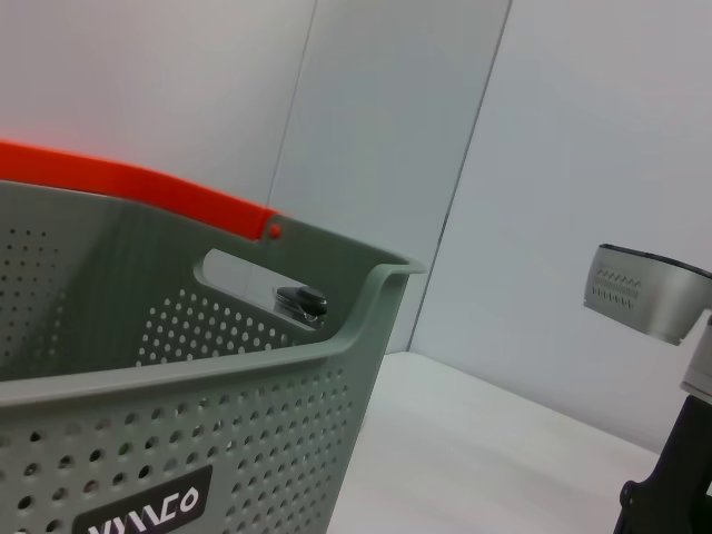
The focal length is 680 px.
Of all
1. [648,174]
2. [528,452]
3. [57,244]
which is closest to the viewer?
[57,244]

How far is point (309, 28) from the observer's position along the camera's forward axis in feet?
2.01

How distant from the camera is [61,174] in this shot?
1.450 ft

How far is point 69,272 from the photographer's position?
46.3 cm

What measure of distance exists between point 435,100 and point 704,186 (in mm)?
329

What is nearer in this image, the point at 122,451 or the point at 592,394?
the point at 122,451

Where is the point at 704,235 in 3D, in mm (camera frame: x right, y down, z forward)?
(415, -43, 798)

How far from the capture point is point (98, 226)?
468 mm

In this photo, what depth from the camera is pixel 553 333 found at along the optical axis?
34.93 inches

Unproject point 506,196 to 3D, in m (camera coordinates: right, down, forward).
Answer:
(0.213, -0.102, 0.916)

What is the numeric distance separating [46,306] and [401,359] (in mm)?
553

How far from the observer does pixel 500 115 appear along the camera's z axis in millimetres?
918

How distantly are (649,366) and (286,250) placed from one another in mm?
582

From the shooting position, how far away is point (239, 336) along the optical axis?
0.45 meters

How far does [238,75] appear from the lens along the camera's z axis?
0.56 metres

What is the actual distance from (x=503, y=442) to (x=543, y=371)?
0.21 metres

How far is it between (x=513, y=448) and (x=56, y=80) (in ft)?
1.76

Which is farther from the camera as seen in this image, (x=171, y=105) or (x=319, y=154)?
(x=319, y=154)

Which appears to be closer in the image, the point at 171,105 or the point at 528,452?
the point at 171,105

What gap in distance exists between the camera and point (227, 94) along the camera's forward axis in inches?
21.77

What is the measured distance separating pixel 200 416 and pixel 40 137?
0.28 meters

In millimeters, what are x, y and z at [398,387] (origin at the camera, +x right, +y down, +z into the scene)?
(59, 137, 799)

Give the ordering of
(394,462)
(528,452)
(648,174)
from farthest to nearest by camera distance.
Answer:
(648,174)
(528,452)
(394,462)
